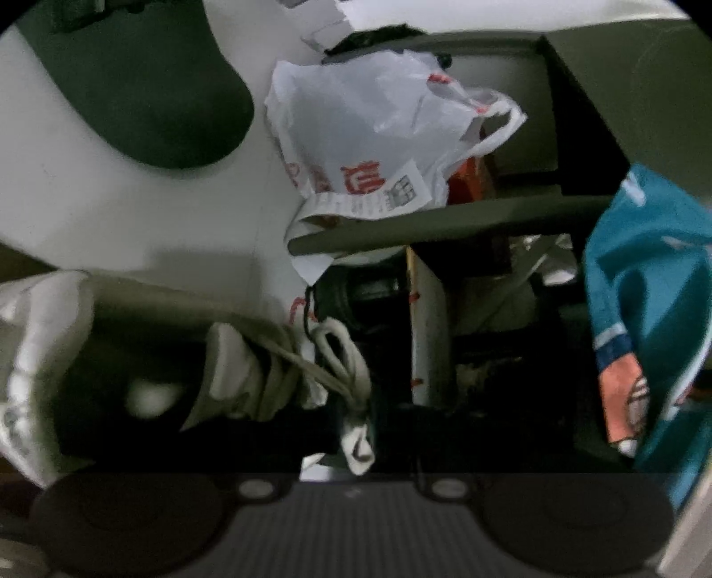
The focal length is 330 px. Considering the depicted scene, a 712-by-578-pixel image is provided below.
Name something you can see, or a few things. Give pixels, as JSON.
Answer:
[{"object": "sneaker", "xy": [232, 374]}]

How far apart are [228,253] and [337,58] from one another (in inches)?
16.88

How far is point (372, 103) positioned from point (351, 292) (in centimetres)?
20.2

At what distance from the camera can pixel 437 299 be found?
0.43 meters

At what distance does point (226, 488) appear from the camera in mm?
59

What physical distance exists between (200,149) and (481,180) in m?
0.44

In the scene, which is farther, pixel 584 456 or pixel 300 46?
pixel 300 46

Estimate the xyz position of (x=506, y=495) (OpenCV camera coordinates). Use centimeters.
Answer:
(3.1, 3.8, 5.5)

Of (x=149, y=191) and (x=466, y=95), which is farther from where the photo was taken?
(x=466, y=95)

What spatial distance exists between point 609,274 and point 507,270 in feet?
1.81

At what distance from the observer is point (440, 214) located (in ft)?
0.92

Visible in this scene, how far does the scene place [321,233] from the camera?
1.054 ft

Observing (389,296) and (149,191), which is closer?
(149,191)

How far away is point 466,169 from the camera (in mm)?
394

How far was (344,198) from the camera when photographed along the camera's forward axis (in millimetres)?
336

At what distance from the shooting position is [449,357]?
0.47 m

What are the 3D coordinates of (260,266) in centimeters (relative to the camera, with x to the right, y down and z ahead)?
(-8.6, -4.2, 29.4)

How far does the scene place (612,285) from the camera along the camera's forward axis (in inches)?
5.86
